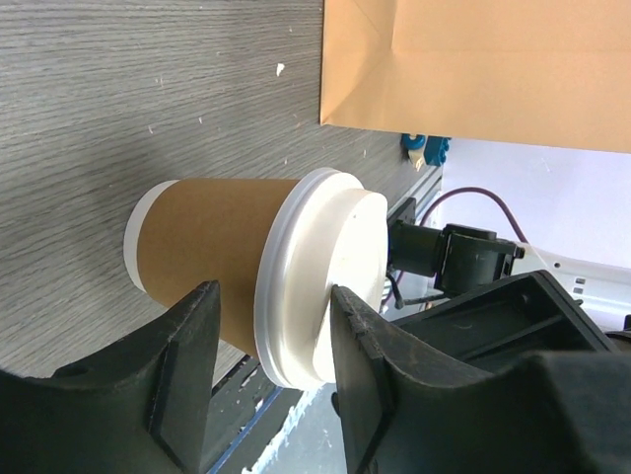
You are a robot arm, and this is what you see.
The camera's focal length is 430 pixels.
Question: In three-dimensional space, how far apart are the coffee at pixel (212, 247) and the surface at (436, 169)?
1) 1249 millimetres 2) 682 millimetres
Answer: 2) 682 millimetres

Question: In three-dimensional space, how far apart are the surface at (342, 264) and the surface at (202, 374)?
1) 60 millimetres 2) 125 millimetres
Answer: 1) 60 millimetres

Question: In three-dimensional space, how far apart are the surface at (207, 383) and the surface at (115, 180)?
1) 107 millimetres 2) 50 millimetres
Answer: 1) 107 millimetres

